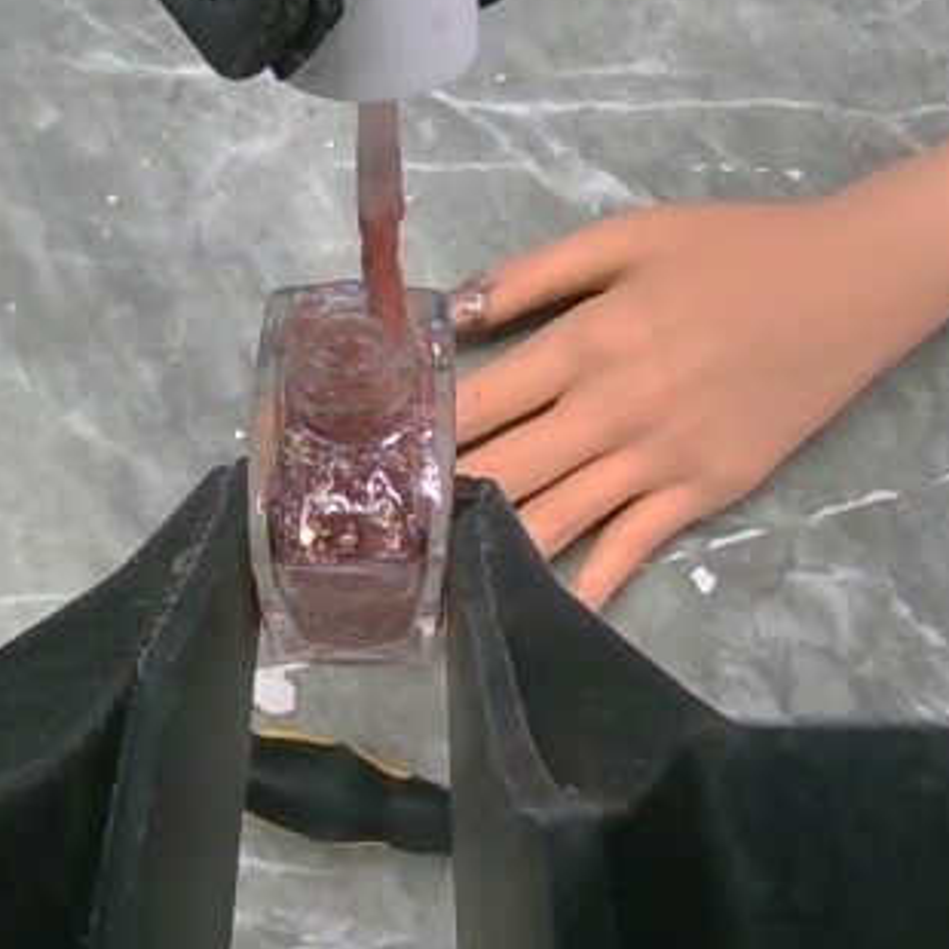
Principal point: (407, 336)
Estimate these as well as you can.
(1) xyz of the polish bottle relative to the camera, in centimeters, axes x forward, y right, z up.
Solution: [13.2, -0.6, -0.8]
